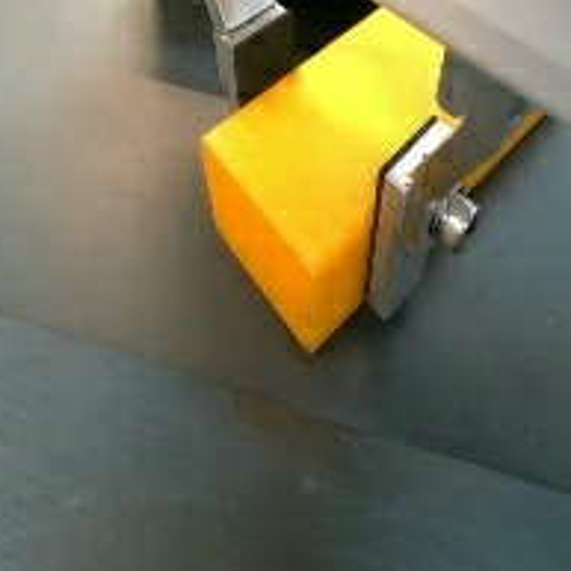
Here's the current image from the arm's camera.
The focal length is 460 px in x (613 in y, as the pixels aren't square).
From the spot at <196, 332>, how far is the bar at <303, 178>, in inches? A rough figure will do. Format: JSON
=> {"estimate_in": 2}
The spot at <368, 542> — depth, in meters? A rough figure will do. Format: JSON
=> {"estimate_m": 0.09}
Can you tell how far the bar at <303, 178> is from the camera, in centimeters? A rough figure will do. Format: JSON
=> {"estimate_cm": 13}
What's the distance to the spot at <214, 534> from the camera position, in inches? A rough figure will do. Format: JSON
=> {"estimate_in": 3}
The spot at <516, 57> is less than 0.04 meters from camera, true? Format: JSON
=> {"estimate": false}
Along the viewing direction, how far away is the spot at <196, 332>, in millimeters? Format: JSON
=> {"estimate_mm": 143}
